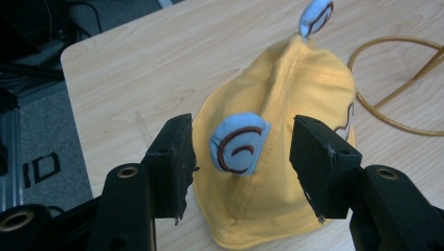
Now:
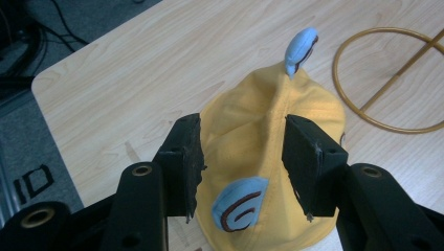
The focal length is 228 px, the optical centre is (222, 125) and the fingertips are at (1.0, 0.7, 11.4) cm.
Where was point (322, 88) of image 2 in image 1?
[334, 54]
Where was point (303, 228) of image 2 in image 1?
[301, 197]
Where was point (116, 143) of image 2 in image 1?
[127, 112]
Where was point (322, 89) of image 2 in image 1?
[334, 55]
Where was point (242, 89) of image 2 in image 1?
[255, 65]
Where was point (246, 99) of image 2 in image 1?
[258, 71]
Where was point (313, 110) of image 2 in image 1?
[323, 75]
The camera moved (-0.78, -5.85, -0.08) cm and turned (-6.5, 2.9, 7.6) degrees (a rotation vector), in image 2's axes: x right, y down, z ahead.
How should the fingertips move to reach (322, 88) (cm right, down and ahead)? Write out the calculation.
Match in image 1: (334, 54)
Lens distortion: small
Corrected for the turn = (334, 54) rotated by (6.5, -2.9, -7.6) degrees = (313, 12)
Shift in y = 12 − 88 = -76 px
Pixels from centre = 12 − 125 = -113 px
Depth = (focal length × move down − pixels from centre × move ahead) ÷ shift = (228 × (-5.85) − (-113) × (-0.08)) ÷ (-76) = (-1333.8 − 9.04) ÷ (-76) = -1342.84 ÷ (-76) = 17.7 cm
Right of the camera = (x − centre x) × depth ÷ focal length = (322 − 222) × 17.7 ÷ 228 = 7.8 cm
Down from the camera = (y − centre y) × depth ÷ focal length = (88 − 125) × 17.7 ÷ 228 = -2.9 cm
Offset = (right, down, depth) − fingertips = (7.8, -2.9, 17.7) − (1.0, 0.7, 11.4) = (6.8, -3.6, 6.3) cm
Between the fingers? no
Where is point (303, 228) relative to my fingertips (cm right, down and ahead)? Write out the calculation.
Match in image 1: (301, 197)
Lens distortion: small
Corrected for the turn = (301, 197) rotated by (6.5, -2.9, -7.6) degrees = (293, 159)
Shift in y = 159 − 228 = -69 px
Pixels from centre = 159 − 125 = 34 px
Depth = (focal length × move down − pixels from centre × move ahead) ÷ shift = (228 × (-5.85) − 34 × (-0.08)) ÷ (-69) = (-1333.8 − (-2.72)) ÷ (-69) = -1331.08 ÷ (-69) = 19.3 cm
Right of the camera = (x − centre x) × depth ÷ focal length = (303 − 222) × 19.3 ÷ 228 = 6.9 cm
Down from the camera = (y − centre y) × depth ÷ focal length = (228 − 125) × 19.3 ÷ 228 = 8.7 cm
Offset = (right, down, depth) − fingertips = (6.9, 8.7, 19.3) − (1.0, 0.7, 11.4) = (5.9, 8.0, 7.9) cm
Between the fingers? no
